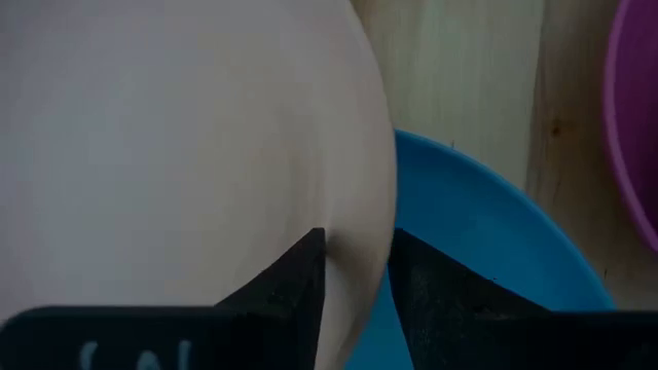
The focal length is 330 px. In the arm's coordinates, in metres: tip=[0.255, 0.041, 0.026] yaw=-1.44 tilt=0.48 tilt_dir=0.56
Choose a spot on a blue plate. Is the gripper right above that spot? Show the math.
Blue plate: at (483, 236)
Where the gripper would land: (362, 246)
Offset right in the picture: about 0.044 m
Offset up in the picture: about 0.001 m
Picture right, in the arm's axes = (cos(yaw), sin(yaw)) = (cos(-1.44), sin(-1.44)) = (0.130, -0.991)
Picture up, in the arm's axes = (-sin(yaw), cos(yaw)) = (0.991, 0.130)
Move = offset right * picture right + offset up * picture up = 0.044 * (0.130, -0.991) + 0.001 * (0.991, 0.130) = (0.007, -0.043) m
Goal = tip + move = (0.255, 0.041) + (0.007, -0.043) = (0.262, -0.002) m
Distance to move = sqrt(0.007^2 + (-0.043)^2) = 0.044 m
Lined up (within 0.02 m)? 0.044 >= 0.02, so no
